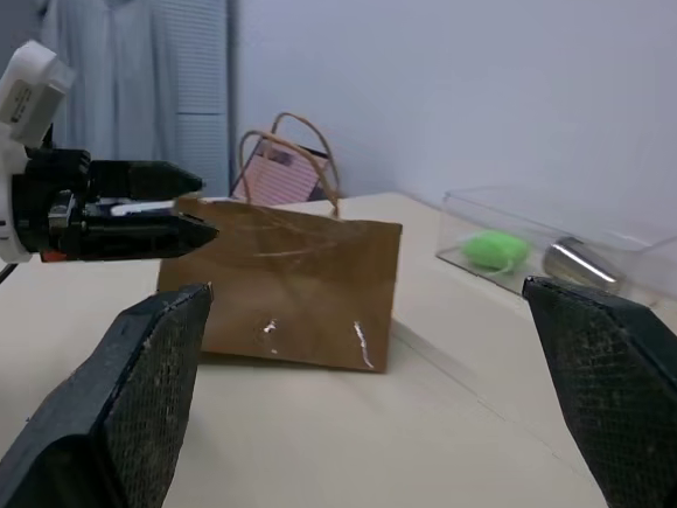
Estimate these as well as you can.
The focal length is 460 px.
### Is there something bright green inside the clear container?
Yes, there is a bright green object in the clear container.

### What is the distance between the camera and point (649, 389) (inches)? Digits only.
2.6

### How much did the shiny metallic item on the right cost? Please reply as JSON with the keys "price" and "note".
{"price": null, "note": "The price can't be told from the photo."}

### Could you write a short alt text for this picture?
A brown bag with looped handles lies on a pale tabletop near a clear container, with robot gripper parts in view.

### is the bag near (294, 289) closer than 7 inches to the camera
No.

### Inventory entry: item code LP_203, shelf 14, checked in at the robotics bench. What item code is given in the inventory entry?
The item code is LP_203.

